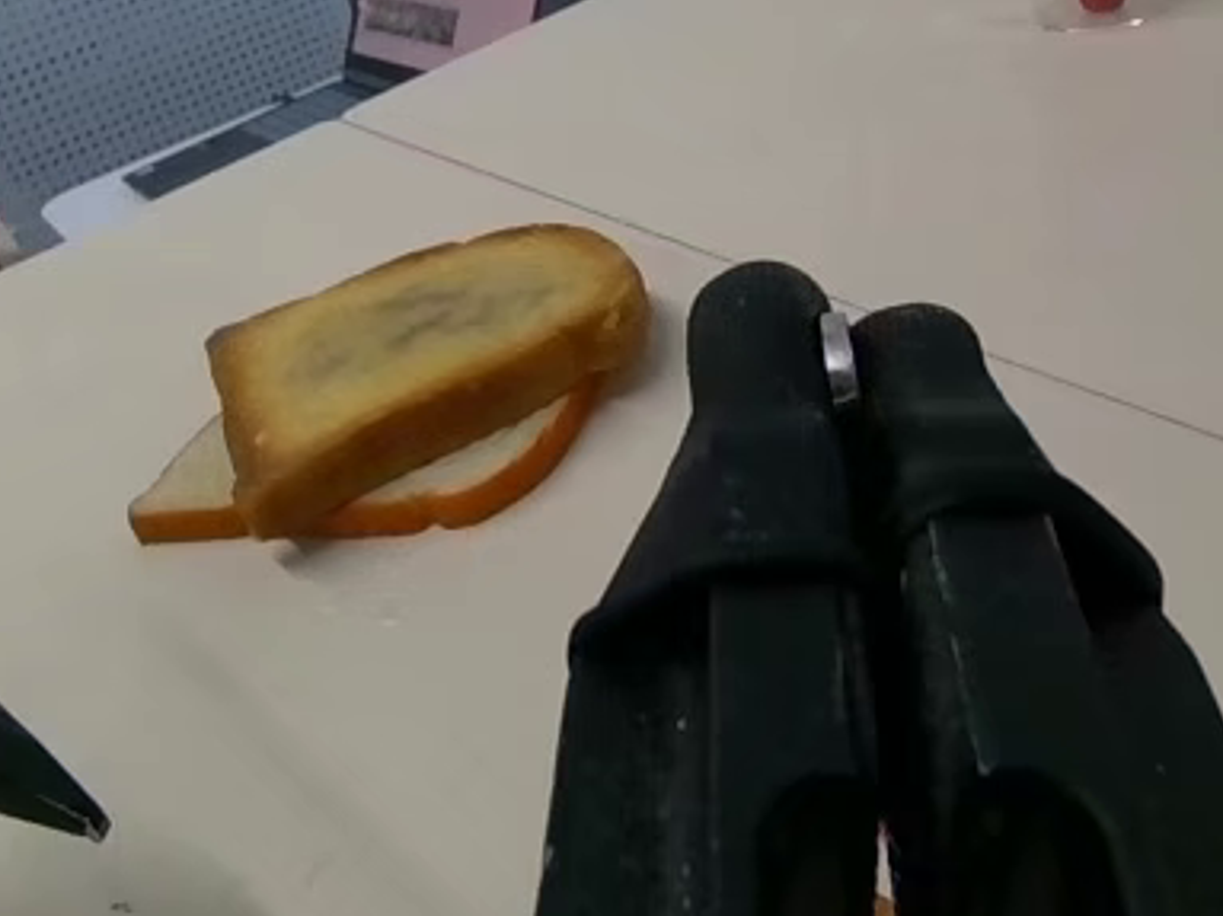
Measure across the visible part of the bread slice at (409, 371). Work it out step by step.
Real span ≈ 13.5 cm
Opposite edges: (227, 445), (639, 280)
Span in pixels = √((639 − 227)² + (445 − 280)²) = 444 px
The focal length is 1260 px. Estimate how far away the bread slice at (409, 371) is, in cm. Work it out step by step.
Depth = focal length × real span ÷ span in pixels = 1260 × 13.5 ÷ 444 = 38.3 cm
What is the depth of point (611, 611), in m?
0.068
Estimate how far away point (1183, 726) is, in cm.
6.4
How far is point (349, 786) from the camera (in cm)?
28.6
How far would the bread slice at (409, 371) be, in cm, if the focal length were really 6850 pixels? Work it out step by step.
Depth = focal length × real span ÷ span in pixels = 6850 × 13.5 ÷ 444 = 208.3 cm
